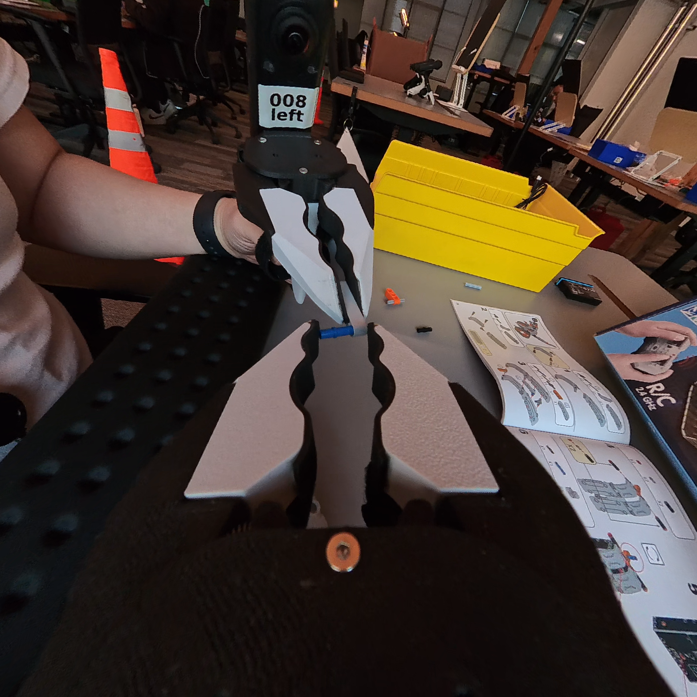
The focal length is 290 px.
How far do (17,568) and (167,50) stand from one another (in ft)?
11.728

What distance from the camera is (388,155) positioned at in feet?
1.671

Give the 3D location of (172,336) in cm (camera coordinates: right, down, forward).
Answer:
(-12.9, -0.9, 21.4)

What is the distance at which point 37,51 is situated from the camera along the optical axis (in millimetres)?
1703

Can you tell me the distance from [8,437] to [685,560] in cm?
43.2

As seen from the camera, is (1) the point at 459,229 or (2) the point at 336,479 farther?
(1) the point at 459,229

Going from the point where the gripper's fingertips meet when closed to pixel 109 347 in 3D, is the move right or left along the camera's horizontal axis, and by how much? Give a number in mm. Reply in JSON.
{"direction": "left", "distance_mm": 160}

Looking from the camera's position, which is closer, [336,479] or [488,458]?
[488,458]

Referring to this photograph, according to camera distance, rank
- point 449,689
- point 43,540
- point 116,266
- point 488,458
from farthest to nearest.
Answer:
point 116,266
point 43,540
point 488,458
point 449,689

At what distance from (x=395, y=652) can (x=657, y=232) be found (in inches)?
155.48

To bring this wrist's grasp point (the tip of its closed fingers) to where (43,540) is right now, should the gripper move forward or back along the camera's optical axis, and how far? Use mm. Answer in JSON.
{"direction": "back", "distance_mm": 28}

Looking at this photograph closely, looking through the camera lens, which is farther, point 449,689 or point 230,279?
point 230,279

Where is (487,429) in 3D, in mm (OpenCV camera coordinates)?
(37, 22, 78)

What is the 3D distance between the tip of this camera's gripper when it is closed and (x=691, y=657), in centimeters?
26.2

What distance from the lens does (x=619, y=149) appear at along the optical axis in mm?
2034

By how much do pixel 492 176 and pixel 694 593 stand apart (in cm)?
55.6

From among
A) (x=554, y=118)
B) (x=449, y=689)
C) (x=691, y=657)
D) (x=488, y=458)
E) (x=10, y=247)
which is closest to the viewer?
(x=449, y=689)

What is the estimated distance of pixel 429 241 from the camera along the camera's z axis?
403 mm

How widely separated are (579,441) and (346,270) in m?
0.240

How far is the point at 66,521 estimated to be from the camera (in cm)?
13.1

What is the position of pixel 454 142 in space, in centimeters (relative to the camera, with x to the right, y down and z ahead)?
(57.7, -112.3, 159.4)

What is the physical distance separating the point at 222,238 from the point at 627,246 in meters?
3.938

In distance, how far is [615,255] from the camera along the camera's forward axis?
0.644 metres

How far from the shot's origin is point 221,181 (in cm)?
221.2

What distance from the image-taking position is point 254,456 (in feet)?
0.233

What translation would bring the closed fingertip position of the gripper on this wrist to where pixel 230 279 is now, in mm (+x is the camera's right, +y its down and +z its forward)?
(-109, -51, 121)

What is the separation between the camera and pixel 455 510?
0.060m
